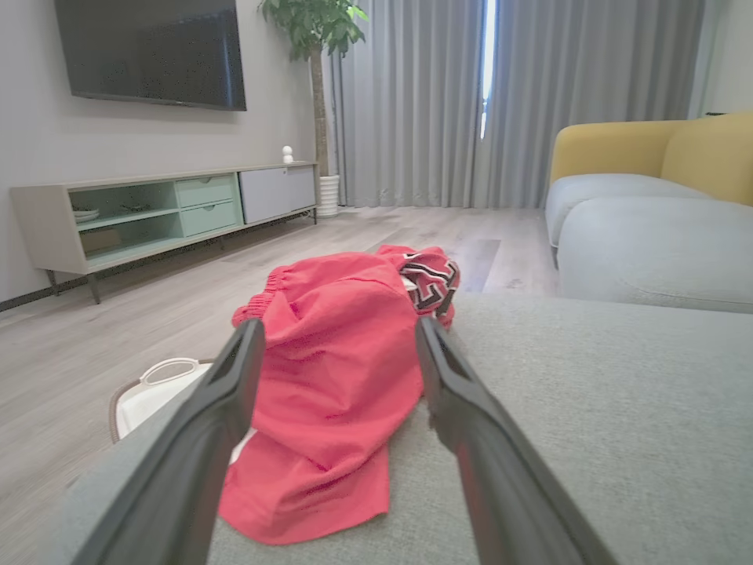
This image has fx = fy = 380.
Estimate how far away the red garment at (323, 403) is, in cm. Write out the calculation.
Real span ≈ 20.0 cm
Opposite edges: (314, 537), (334, 255)
Span in pixels = √((334 − 314)² + (537 − 255)²) = 283 px
Distance = focal length × real span ÷ span in pixels = 380 × 20.0 ÷ 283 = 26.9 cm
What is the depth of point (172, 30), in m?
2.021
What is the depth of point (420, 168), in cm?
371.8
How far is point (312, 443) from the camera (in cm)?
22.9
